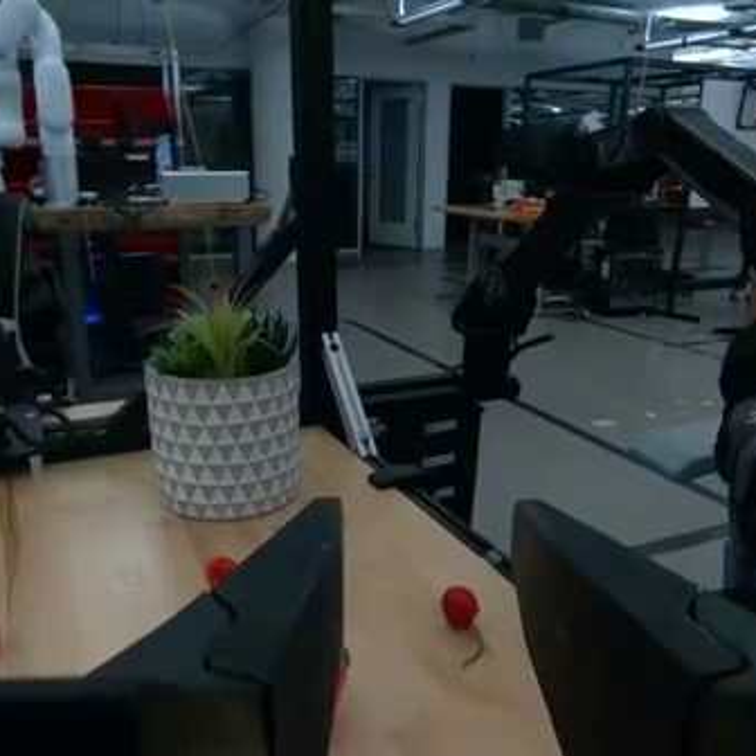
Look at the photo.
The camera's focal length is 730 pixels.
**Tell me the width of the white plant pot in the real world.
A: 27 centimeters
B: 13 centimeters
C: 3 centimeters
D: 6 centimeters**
B

